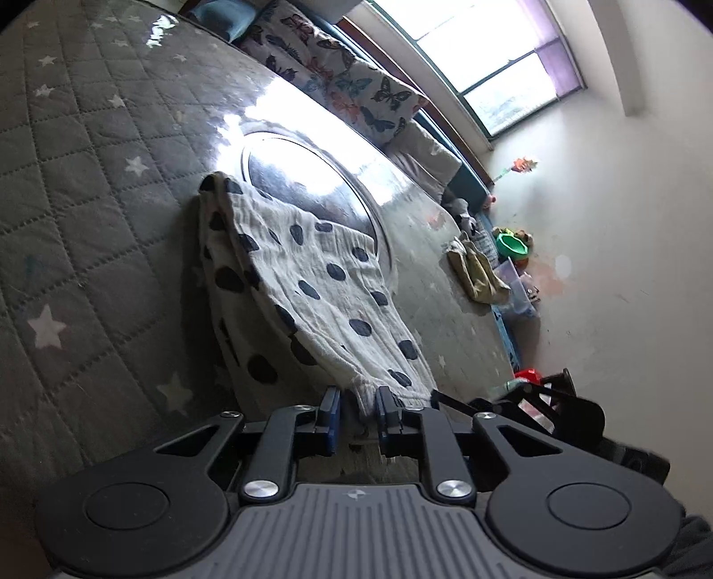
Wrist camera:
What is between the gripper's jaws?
A spotted cloth
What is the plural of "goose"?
The plural of "goose" is "geese".
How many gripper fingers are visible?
Two
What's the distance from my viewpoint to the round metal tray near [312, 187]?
406 millimeters.
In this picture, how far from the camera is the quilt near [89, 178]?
167 millimeters.
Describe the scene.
A black gripper holds a white cloth with dark spots above a grey quilted surface patterned with stars. Behind the cloth is a shiny round shape, and further back are cushions, one with butterflies on it, and a bright window. Some small colourful items sit along the right side near a pale wall.
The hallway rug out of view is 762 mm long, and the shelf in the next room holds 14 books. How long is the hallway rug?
The hallway rug is 762 mm long.
